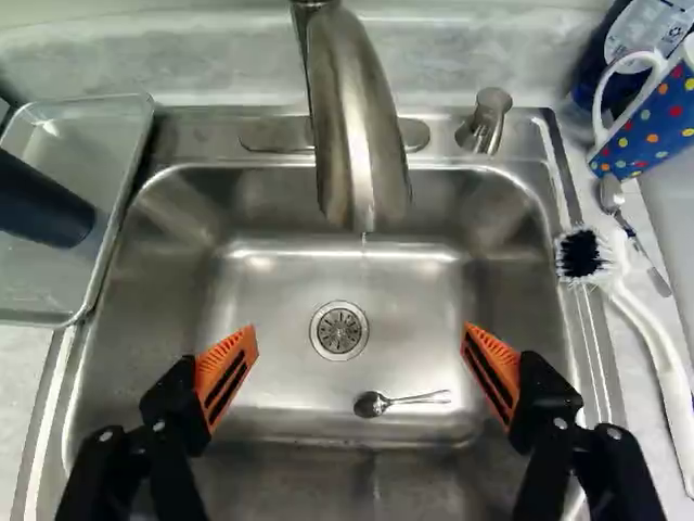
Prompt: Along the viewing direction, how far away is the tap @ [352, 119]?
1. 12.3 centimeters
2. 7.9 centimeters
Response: 1

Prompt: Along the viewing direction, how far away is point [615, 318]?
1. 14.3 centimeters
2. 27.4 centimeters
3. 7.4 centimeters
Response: 2

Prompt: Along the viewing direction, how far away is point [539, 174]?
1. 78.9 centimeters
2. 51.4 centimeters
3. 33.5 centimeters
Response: 3

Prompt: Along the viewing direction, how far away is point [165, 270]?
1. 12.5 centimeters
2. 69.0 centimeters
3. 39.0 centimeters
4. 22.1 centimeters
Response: 3

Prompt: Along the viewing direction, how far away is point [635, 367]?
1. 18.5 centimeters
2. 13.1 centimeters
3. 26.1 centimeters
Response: 3

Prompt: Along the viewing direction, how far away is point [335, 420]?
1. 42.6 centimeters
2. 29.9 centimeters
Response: 1

